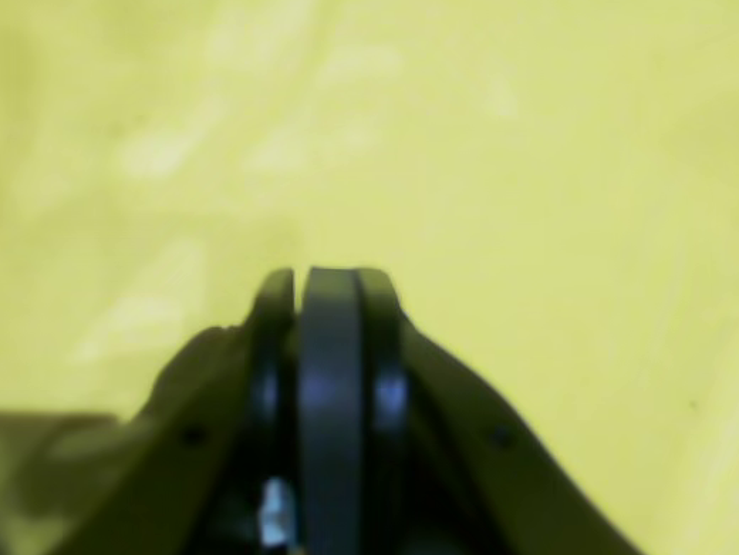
### what is distance of point column 85, row 474 to the camera
Use cm.
14.0 centimetres.

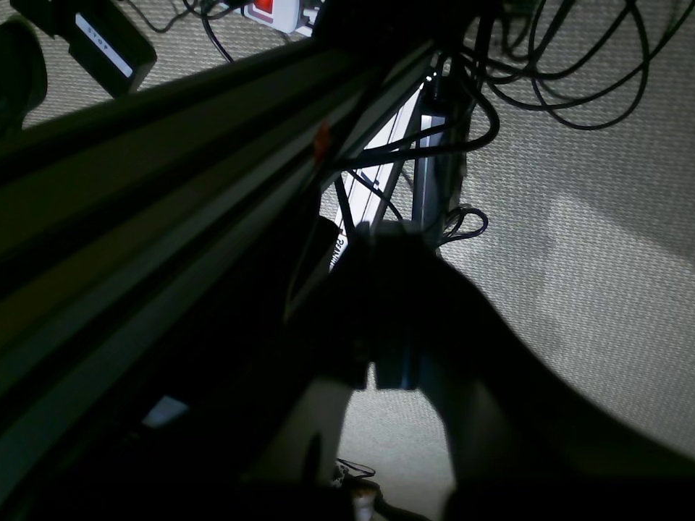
### what is distance of point column 570, row 37 to the camera
Use cm.
43.3 centimetres.

